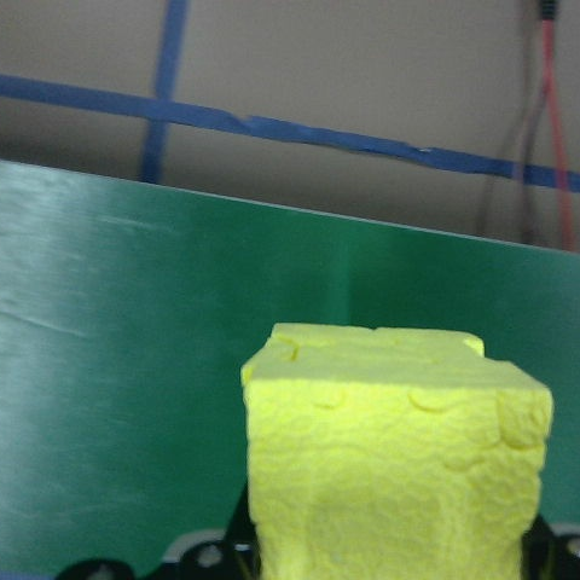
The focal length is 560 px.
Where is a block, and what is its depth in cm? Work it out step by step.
Location: (396, 460)
Edge pixels: (248, 451), (545, 451)
Apparent span = 545 - 248 = 297 px
Actual span: about 6.1 cm
Depth = focal length * actual span / apparent span = 560 * 6.1 / 297 = 11.5 cm
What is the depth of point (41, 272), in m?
0.201
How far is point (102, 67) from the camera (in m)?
0.260
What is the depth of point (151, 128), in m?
0.264
